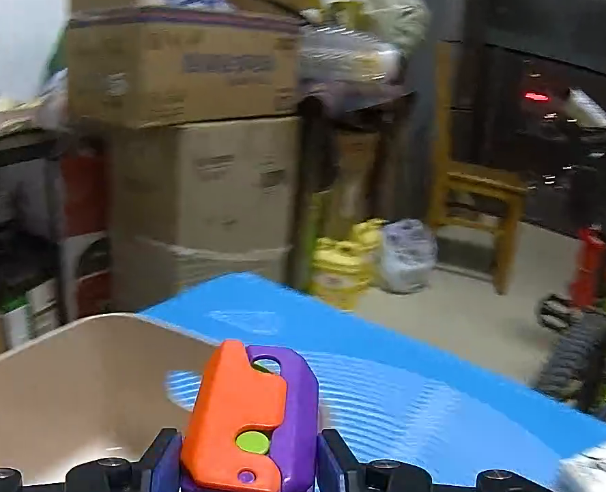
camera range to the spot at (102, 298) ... 1.3 m
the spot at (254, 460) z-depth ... 0.1 m
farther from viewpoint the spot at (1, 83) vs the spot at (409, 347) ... the spot at (1, 83)
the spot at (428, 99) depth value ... 2.2 m
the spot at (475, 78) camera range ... 2.8 m
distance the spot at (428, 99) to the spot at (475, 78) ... 0.9 m
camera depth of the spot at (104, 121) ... 1.0 m
